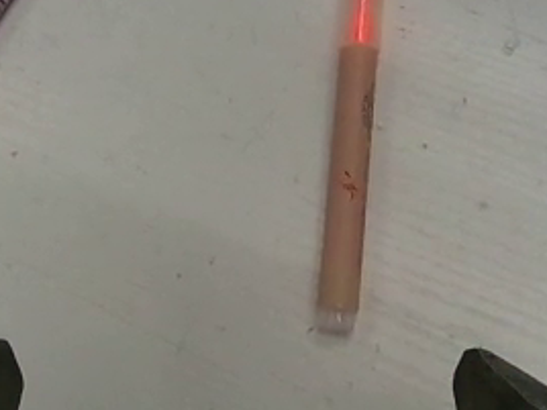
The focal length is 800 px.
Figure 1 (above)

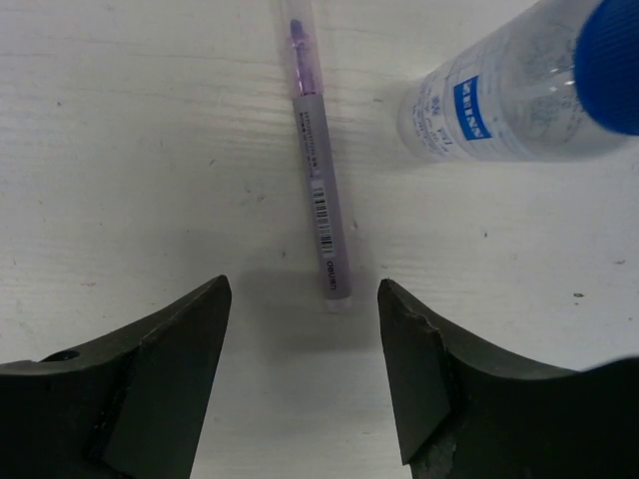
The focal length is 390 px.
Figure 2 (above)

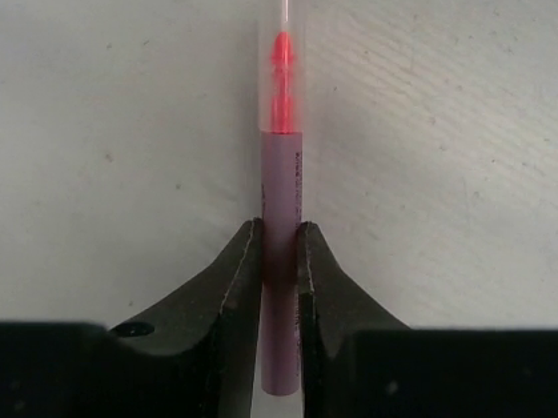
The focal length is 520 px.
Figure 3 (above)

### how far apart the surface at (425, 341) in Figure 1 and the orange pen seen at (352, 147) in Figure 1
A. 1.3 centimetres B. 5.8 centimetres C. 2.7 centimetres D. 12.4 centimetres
B. 5.8 centimetres

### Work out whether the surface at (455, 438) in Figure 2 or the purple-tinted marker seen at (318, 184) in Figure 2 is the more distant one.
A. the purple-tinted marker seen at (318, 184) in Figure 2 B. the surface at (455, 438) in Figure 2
A. the purple-tinted marker seen at (318, 184) in Figure 2

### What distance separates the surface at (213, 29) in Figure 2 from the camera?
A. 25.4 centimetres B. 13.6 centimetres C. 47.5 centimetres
B. 13.6 centimetres

